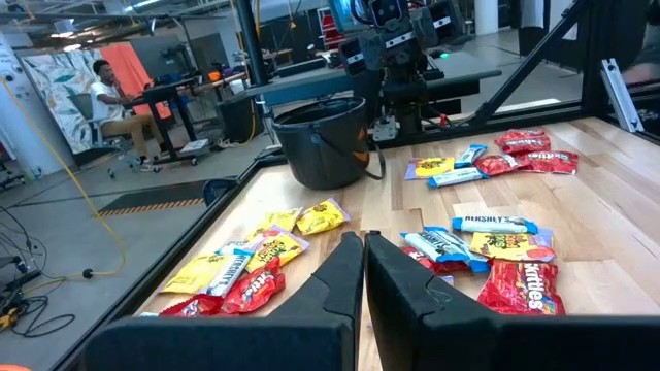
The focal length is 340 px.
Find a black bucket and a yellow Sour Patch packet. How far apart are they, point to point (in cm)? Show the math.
Black bucket: at (320, 129), depth ≈ 53.8 cm
Yellow Sour Patch packet: at (324, 216), depth ≈ 50.0 cm
Gap in the image plane ≈ 13.8 cm
Depth gap = 53.8 − 50.0 = 3.8 cm
Distance = √(gap in the image plane² + depth gap²) = √(13.8² + 3.8²) = 14.3 cm
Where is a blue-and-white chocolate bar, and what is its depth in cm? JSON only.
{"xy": [491, 225], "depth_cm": 40.2}
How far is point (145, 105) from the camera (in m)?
4.314
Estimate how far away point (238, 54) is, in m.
5.366
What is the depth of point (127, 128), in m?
4.200
